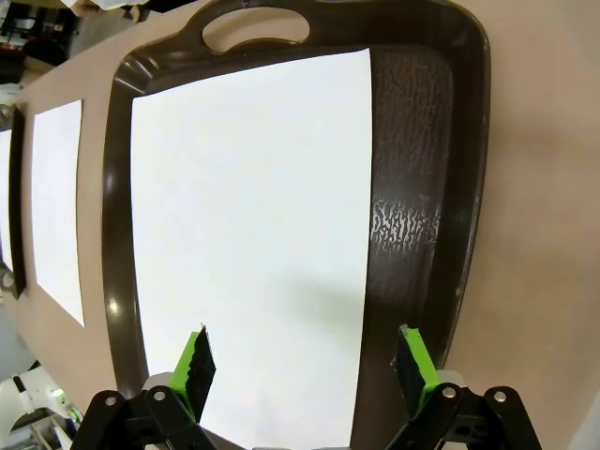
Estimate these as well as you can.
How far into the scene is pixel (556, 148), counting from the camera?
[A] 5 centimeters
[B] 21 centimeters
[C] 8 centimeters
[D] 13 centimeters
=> D
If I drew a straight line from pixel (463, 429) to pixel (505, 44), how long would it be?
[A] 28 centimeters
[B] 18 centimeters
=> B
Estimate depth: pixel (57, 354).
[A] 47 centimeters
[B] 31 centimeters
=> A
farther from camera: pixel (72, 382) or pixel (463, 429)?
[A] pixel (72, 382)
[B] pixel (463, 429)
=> A
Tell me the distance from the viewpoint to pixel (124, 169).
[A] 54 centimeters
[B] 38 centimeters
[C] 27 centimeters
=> C
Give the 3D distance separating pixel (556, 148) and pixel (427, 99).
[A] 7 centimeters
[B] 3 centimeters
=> A
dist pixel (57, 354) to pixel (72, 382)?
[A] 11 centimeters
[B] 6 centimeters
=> B
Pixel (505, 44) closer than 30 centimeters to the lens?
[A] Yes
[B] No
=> A
